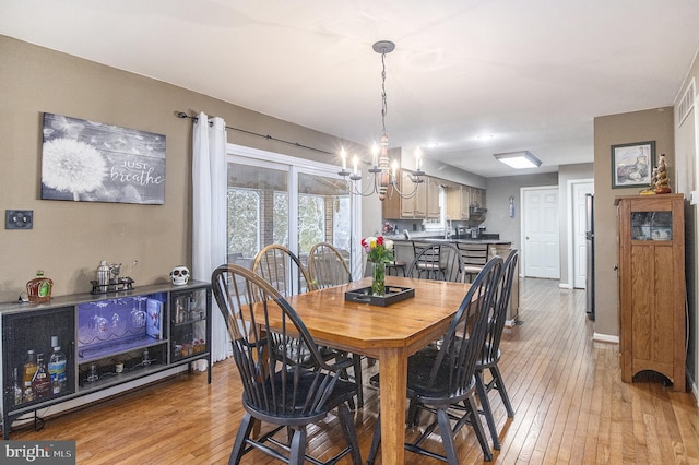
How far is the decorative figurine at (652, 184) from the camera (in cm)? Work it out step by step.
Edge pixels: (656, 168), (640, 194)
Actual size ≈ 25.3 cm
Apparent size = √((656 − 640)² + (194 − 168)²) = 31 px
Focal length ≈ 380 px
Depth = focal length × actual size / apparent size = 380 × 25.3 / 31 = 310.1 cm
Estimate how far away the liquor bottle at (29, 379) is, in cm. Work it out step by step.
Edge pixels: (32, 349), (26, 402)
Actual size ≈ 30.5 cm
Apparent size = √((32 − 26)² + (402 − 349)²) = 53 px
Depth = focal length × actual size / apparent size = 380 × 30.5 / 53 = 218.7 cm
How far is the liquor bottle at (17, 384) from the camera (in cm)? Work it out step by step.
Edge pixels: (15, 367), (19, 405)
Actual size ≈ 21.4 cm
Apparent size = √((19 − 15)² + (405 − 367)²) = 38 px
Depth = focal length × actual size / apparent size = 380 × 21.4 / 38 = 214.0 cm
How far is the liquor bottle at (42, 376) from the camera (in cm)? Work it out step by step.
Edge pixels: (40, 353), (42, 398)
Actual size ≈ 26.3 cm
Apparent size = √((42 − 40)² + (398 − 353)²) = 45 px
Depth = focal length × actual size / apparent size = 380 × 26.3 / 45 = 222.1 cm
